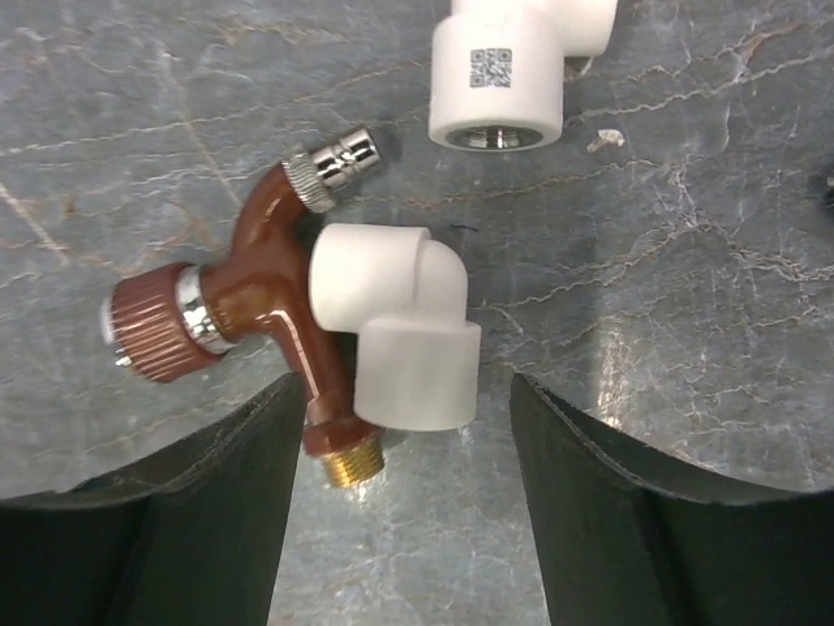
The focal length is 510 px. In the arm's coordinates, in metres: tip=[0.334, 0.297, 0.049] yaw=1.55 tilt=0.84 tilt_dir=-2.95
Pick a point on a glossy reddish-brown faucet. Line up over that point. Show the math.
Glossy reddish-brown faucet: at (254, 307)
Spot straight below the gripper: (408, 385)
Offset right in the image: about -0.050 m
Offset up in the image: about 0.022 m
Image right, in the arm's axes = (cos(yaw), sin(yaw)) = (cos(1.55), sin(1.55)) = (0.021, 1.000)
Image up, in the arm's axes = (-sin(yaw), cos(yaw)) = (-1.000, 0.021)
Move = offset right * image right + offset up * image up = -0.050 * (0.021, 1.000) + 0.022 * (-1.000, 0.021) = (-0.023, -0.050) m
New position = tip + move = (0.334, 0.297) + (-0.023, -0.050) = (0.311, 0.247) m
Distance to move = sqrt((-0.023)^2 + (-0.050)^2) = 0.055 m
Lined up before moving (within 0.02 m)? 0.055 >= 0.02, so no
